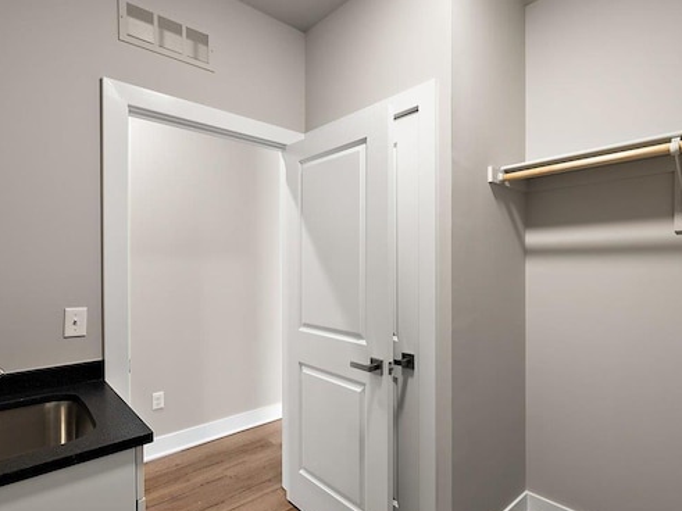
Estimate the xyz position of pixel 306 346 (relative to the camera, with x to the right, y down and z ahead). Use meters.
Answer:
(-0.17, 0.46, 2.02)

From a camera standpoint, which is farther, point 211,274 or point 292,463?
point 211,274

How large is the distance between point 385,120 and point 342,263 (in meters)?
0.63

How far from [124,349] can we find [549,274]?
1928 millimetres

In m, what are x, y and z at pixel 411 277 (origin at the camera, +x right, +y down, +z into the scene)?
(0.32, 0.10, 1.72)

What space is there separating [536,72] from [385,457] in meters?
1.94

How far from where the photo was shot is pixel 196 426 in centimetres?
297

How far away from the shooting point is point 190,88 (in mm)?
1898

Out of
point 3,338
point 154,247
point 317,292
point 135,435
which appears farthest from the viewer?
point 154,247

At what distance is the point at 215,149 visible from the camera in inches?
125

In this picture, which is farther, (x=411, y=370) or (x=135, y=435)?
(x=411, y=370)

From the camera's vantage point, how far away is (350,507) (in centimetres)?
173

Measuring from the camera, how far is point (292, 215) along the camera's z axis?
2.15 metres

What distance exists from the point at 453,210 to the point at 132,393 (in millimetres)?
2426

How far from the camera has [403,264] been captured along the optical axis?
176 centimetres

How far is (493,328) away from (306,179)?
116 centimetres

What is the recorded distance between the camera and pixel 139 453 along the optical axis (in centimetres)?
109

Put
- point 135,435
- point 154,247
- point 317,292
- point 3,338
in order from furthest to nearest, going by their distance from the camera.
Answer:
1. point 154,247
2. point 317,292
3. point 3,338
4. point 135,435

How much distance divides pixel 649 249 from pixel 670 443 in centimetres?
80

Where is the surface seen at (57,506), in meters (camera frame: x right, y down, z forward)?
(-0.65, 0.58, 0.97)

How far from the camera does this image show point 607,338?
1670mm

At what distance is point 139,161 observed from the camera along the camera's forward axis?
2.86 meters

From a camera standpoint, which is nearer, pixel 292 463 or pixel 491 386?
pixel 491 386
